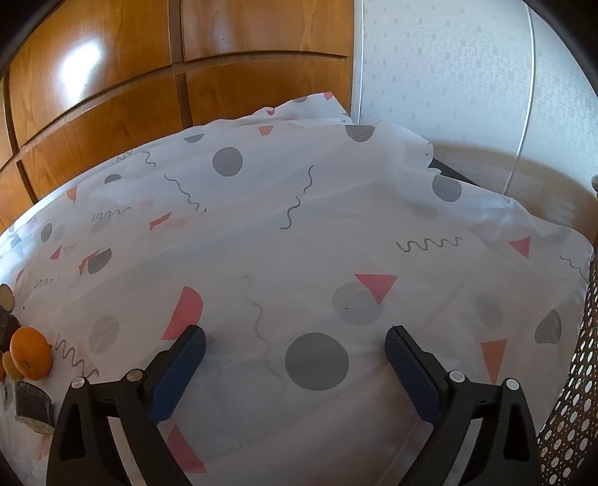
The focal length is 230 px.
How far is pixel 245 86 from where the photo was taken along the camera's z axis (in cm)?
34.6

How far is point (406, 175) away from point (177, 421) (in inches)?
10.30

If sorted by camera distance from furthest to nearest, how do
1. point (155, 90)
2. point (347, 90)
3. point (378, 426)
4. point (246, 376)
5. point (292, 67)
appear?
point (347, 90) → point (292, 67) → point (155, 90) → point (246, 376) → point (378, 426)

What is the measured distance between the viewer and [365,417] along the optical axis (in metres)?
0.082

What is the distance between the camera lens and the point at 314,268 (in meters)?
0.147

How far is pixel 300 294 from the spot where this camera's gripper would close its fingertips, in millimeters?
17

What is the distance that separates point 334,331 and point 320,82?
52.7 centimetres

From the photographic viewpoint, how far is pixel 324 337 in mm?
113

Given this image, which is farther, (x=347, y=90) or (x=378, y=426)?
(x=347, y=90)

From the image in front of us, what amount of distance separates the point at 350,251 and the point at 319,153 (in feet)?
0.360

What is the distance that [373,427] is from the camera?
0.078 meters

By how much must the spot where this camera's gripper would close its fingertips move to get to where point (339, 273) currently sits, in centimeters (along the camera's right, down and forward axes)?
(2.8, -2.8, 1.5)

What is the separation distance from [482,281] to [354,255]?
4.21 inches

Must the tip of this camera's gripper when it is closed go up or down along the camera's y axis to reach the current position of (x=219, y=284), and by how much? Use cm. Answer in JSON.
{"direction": "up", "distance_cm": 2.1}

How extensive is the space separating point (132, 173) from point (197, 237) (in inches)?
7.41

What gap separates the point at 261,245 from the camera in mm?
161

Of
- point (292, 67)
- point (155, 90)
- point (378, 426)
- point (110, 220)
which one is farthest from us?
point (292, 67)

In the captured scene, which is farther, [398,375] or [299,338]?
[299,338]

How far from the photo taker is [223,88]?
1.087 ft

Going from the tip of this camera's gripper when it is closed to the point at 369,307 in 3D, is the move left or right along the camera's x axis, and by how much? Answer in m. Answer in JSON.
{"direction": "right", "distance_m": 0.042}

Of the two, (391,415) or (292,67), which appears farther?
(292,67)

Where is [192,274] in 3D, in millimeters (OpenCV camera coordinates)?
(-68, 10, 144)

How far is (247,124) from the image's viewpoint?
34.2 cm

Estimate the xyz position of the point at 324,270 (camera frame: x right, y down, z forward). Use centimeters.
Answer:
(2.0, 0.6, 14.6)

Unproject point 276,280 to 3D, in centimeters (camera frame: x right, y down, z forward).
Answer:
(-1.0, 1.2, 14.1)

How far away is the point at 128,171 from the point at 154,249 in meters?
0.180

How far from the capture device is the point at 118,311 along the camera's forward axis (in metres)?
0.121
